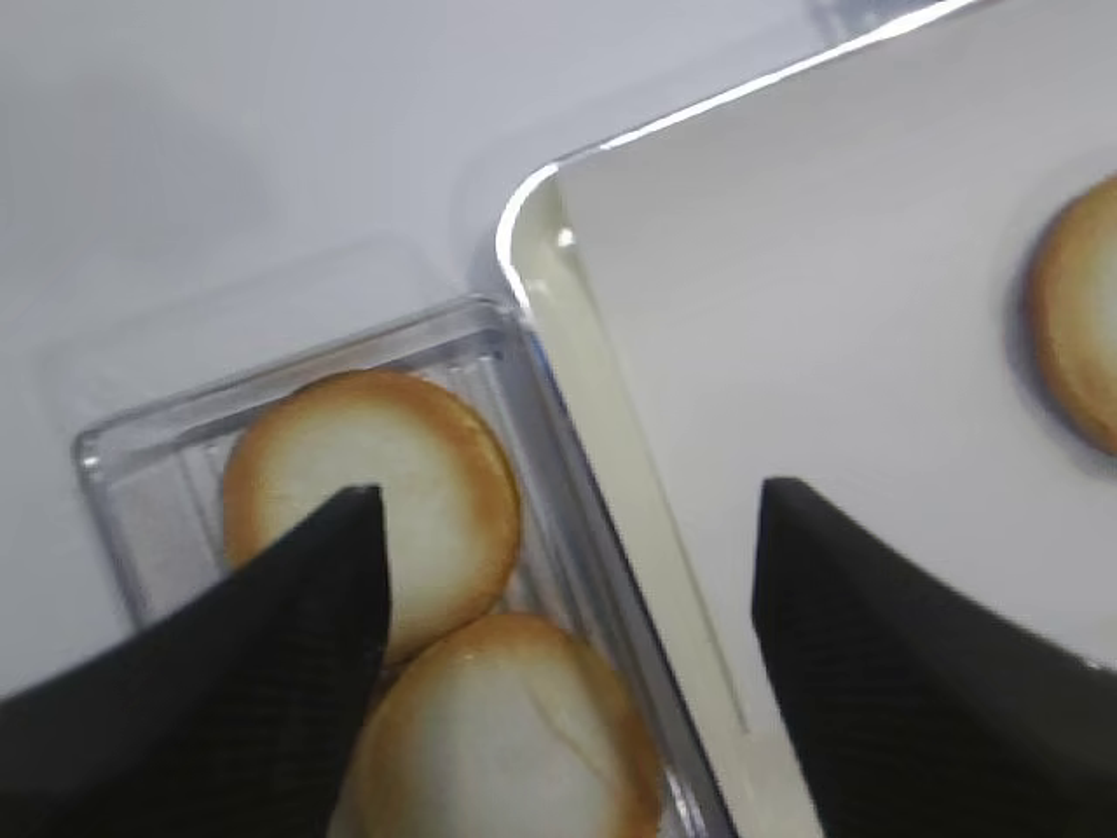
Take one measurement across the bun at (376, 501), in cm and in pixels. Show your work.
Real span ~ 9.4 cm
Opposite edges: (253, 424), (506, 582)
Apparent span = sqrt((506 - 253)**2 + (582 - 424)**2) = 298 px
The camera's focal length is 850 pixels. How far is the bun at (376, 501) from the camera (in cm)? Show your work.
Depth = focal length * real span / apparent span = 850 * 9.4 / 298 = 26.8 cm
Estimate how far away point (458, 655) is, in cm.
25.5
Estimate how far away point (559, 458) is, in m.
0.29
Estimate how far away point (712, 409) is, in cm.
28.8
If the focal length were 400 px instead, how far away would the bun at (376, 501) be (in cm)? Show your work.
Depth = focal length * real span / apparent span = 400 * 9.4 / 298 = 12.6 cm
